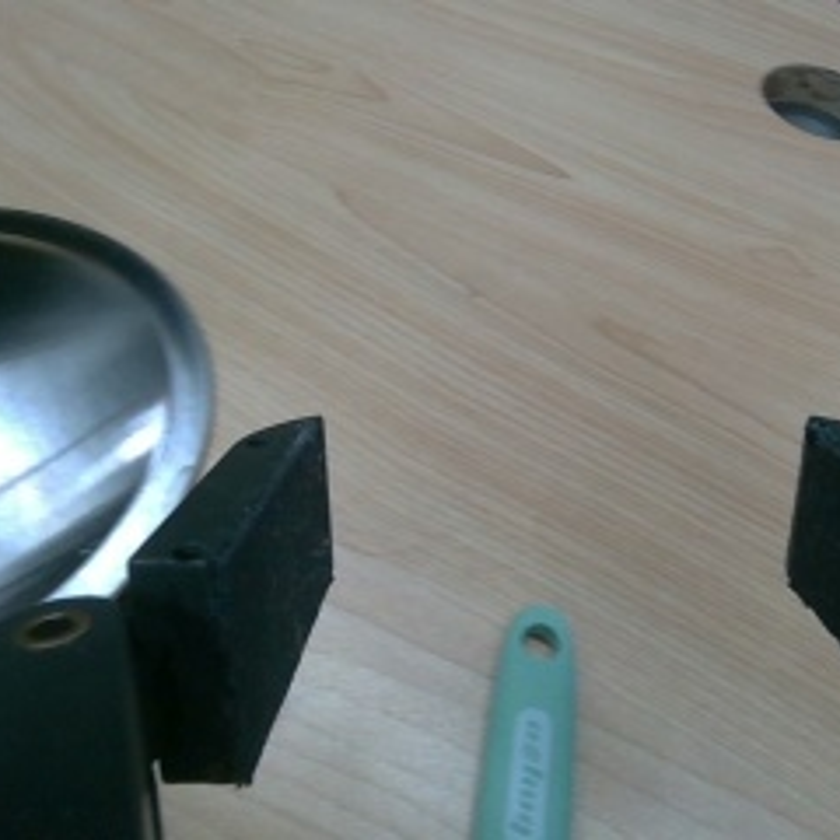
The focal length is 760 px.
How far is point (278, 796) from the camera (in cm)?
14.1
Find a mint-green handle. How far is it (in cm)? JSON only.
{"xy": [523, 736], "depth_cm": 14.6}
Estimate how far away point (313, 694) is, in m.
0.15
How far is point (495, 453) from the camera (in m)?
0.19
